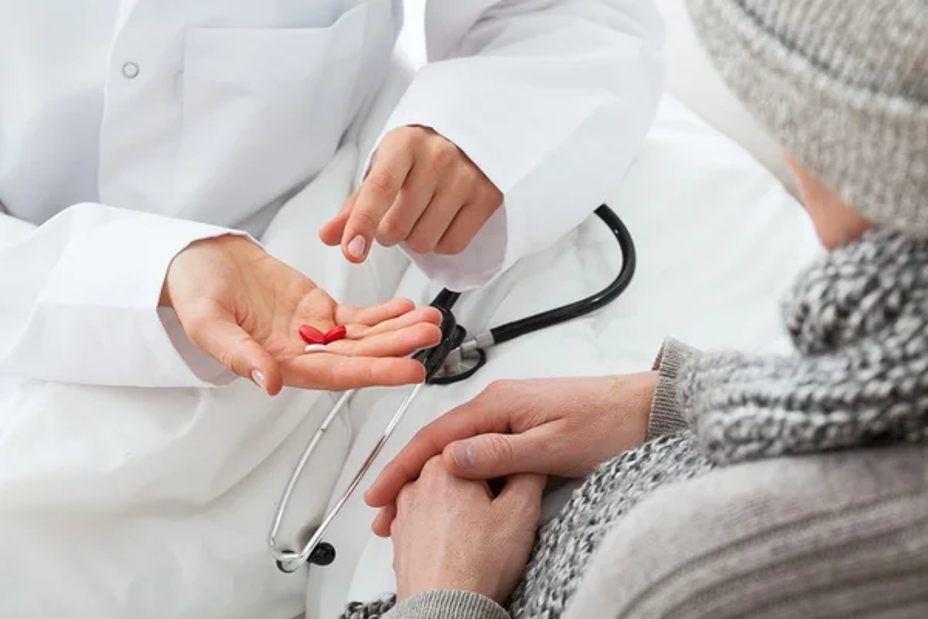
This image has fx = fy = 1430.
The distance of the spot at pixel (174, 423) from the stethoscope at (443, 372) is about 0.17 m.
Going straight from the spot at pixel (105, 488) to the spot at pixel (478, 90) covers 0.34 m.
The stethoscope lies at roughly 0.91 m from the camera.
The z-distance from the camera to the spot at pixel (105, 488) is 0.81 m.
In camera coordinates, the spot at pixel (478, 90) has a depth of 0.91 m.
